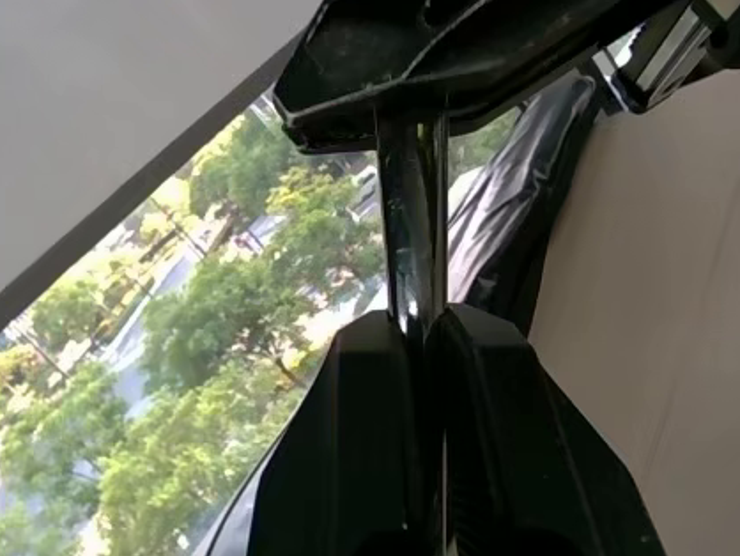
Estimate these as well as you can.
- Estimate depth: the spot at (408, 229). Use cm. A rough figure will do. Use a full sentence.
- The camera sees the spot at (408, 229) at a depth of 10 centimeters.
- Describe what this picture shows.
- A tilted indoor view shows black gripper fingers by a shiny upright strip below a dark angular part, with a glossy dark item, a pale surface, and a window overlooking green trees and a street.
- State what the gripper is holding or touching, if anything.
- The black fingers appear to be closed around a narrow, shiny strip, though it isn't clear what it is part of.
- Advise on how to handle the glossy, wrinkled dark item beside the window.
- Hold it gently and keep sharp edges away from it, as its surface looks like it could scratch or tear.
